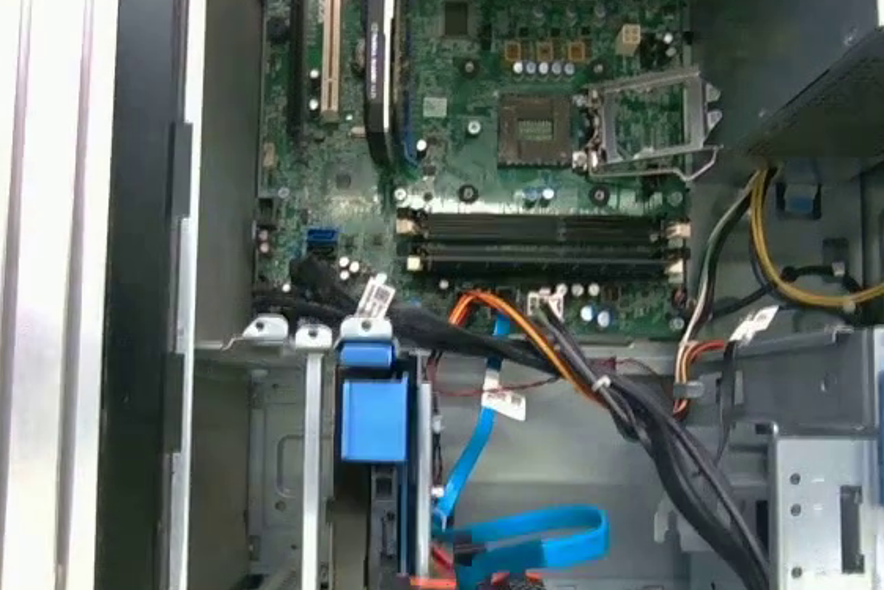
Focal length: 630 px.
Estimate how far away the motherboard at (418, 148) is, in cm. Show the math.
Actual size: about 24.2 cm
Edge pixels: (261, 142), (695, 161)
Size in pixels = sqrt((695 - 261)^2 + (161 - 142)^2) = 434 px
Distance from the camera = focal length * actual size / size in pixels = 630 * 24.2 / 434 = 35.1 cm
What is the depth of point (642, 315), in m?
0.351
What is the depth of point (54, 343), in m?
0.373
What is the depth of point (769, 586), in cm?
20.6
